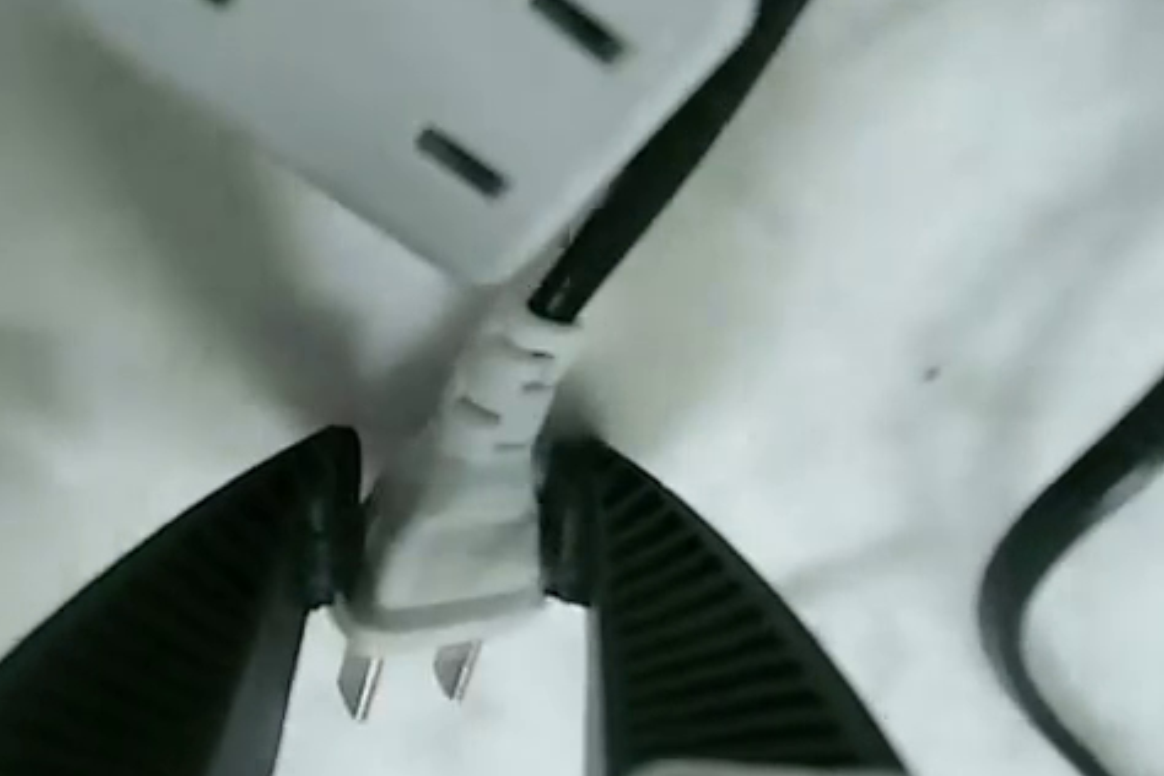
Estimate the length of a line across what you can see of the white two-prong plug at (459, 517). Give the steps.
Real size ≈ 1.8 cm
Endpoints: (375, 491), (539, 543)
Apparent size = √((539 − 375)² + (543 − 491)²) = 172 px
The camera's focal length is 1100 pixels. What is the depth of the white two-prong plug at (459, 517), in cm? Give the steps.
Depth = focal length × real size / apparent size = 1100 × 1.8 / 172 = 11.5 cm
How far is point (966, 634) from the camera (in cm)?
12.3
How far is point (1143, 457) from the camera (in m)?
0.106
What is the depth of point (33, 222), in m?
0.101
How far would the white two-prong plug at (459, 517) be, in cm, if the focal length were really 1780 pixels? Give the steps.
Depth = focal length × real size / apparent size = 1780 × 1.8 / 172 = 18.6 cm
